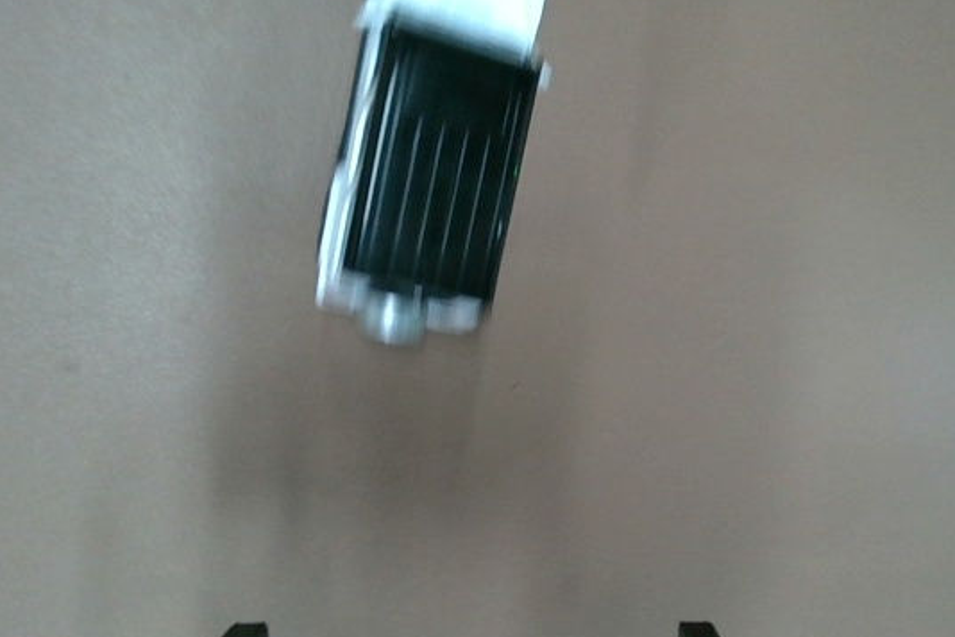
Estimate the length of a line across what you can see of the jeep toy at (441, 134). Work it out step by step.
Physical size ≈ 4.4 cm
Edges: (347, 118), (523, 148)
Apparent size = √((523 − 347)² + (148 − 118)²) = 179 px
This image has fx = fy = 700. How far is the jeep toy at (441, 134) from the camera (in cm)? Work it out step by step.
Distance = focal length × physical size / apparent size = 700 × 4.4 / 179 = 17.2 cm
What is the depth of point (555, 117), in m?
0.24
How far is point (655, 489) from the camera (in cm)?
27.6
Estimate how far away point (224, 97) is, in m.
0.21
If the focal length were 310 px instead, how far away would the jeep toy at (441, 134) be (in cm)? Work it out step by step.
Distance = focal length × physical size / apparent size = 310 × 4.4 / 179 = 7.6 cm
